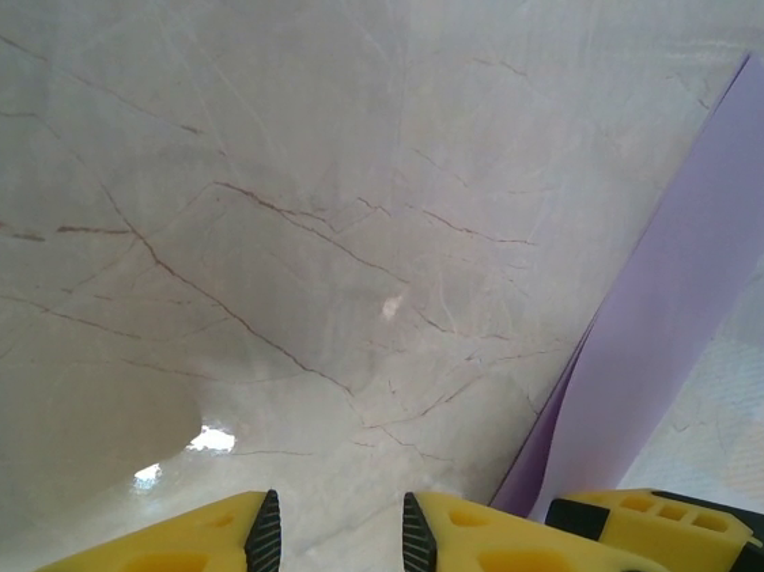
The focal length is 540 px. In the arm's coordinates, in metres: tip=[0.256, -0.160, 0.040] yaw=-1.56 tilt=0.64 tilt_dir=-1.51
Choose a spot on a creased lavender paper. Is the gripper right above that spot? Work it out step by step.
Creased lavender paper: at (711, 230)
Where the gripper would land: (269, 448)
Gap right in the picture ≈ 0.188 m
Gap up in the picture ≈ 0.017 m
Picture right, in the arm's axes = (cos(yaw), sin(yaw)) = (cos(-1.56), sin(-1.56)) = (0.011, -1.000)
Picture up, in the arm's axes = (-sin(yaw), cos(yaw)) = (1.000, 0.011)
Move = gap right × picture right + gap up × picture up = 0.188 × (0.011, -1.000) + 0.017 × (1.000, 0.011) = (0.019, -0.188) m
New position = tip + move = (0.256, -0.160) + (0.019, -0.188) = (0.275, -0.348) m
Distance to move = √(0.019² + (-0.188)²) = 0.189 m
Lined up (within 0.02 m)? 0.189 ≥ 0.02, so no
